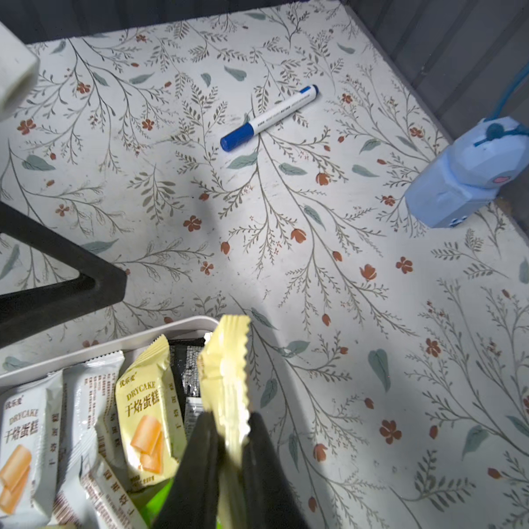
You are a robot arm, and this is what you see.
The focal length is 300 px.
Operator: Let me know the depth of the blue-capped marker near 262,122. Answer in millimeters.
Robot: 341 millimeters
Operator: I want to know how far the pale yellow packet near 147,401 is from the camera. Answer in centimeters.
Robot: 20.2 centimeters
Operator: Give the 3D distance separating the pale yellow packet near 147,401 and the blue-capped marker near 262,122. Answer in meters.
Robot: 0.289 meters
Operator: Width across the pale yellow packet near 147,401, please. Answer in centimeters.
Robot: 4.3 centimeters
